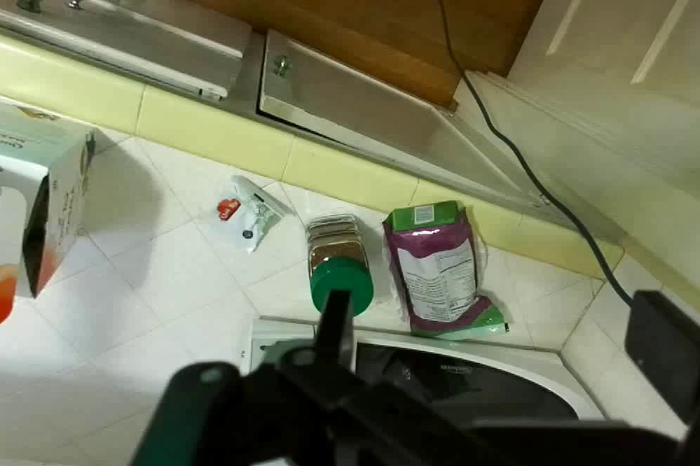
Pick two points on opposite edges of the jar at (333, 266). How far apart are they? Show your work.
True span ≈ 6.5 cm
Edge pixels: (308, 270), (368, 262)
Apparent span = √((368 − 308)² + (270 − 262)²) = 61 px
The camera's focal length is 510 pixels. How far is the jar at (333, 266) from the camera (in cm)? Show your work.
Distance from the camera = focal length × true span ÷ apparent span = 510 × 6.5 ÷ 61 = 54.3 cm
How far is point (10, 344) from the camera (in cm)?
63.0
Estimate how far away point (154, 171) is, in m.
0.57
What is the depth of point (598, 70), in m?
1.10
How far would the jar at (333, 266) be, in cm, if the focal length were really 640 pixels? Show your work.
Distance from the camera = focal length × true span ÷ apparent span = 640 × 6.5 ÷ 61 = 68.2 cm
